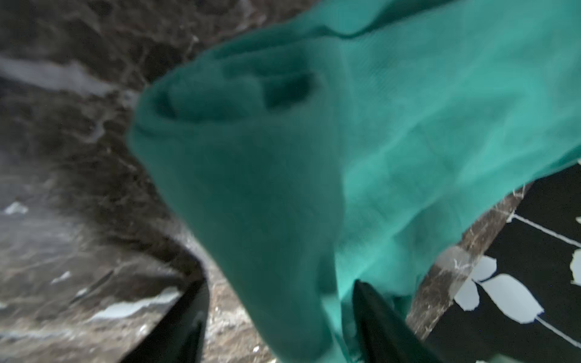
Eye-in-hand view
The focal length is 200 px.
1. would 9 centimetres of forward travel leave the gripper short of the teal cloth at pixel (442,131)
no
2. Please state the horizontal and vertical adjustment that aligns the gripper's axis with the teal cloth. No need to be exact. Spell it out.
right: nine centimetres, up: six centimetres
